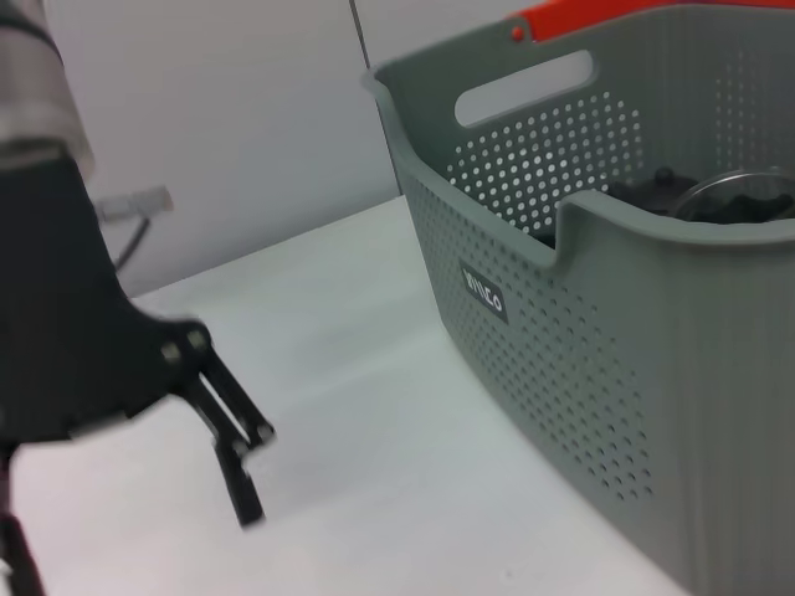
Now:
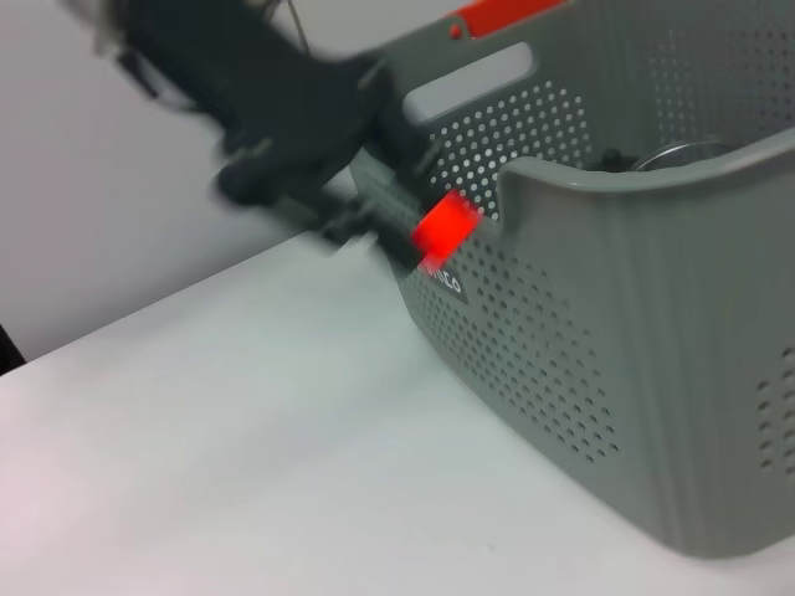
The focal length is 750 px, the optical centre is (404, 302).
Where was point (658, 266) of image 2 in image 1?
[721, 320]
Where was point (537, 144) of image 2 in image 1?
[588, 155]
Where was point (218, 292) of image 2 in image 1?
[250, 274]
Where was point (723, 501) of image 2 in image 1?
[756, 558]
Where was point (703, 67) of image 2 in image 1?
[770, 94]
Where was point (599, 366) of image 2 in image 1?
[642, 410]
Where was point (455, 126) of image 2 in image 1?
[506, 130]
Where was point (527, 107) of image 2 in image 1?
[582, 117]
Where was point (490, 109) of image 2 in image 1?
[543, 116]
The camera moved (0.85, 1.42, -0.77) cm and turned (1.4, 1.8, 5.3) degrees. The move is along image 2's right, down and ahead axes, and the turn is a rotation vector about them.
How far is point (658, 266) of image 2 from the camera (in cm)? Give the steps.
Same point in image 1: (721, 320)
Lens distortion: small
Without the rotation = (721, 320) rotated by (-1.4, -1.8, -5.3) degrees = (695, 310)
Parallax in y = 310 - 266 = 44 px
Pixels from centre = 310 - 302 = 8 px
Depth = (focal length * move down - pixels from centre * move ahead) / parallax = (750 * 1.42 - 8 * (-0.77)) / 44 = (1065 - (-6.16)) / 44 = 1071.16 / 44 = 24.3 cm
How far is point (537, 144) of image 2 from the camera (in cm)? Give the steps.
Same point in image 1: (588, 155)
Lens distortion: small
Without the rotation = (588, 155) rotated by (-1.4, -1.8, -5.3) degrees = (549, 160)
Parallax in y = 160 - 144 = 16 px
Pixels from centre = 160 - 302 = -142 px
Depth = (focal length * move down - pixels from centre * move ahead) / parallax = (750 * 1.42 - (-142) * (-0.77)) / 16 = (1065 - 109.34) / 16 = 955.66 / 16 = 59.7 cm
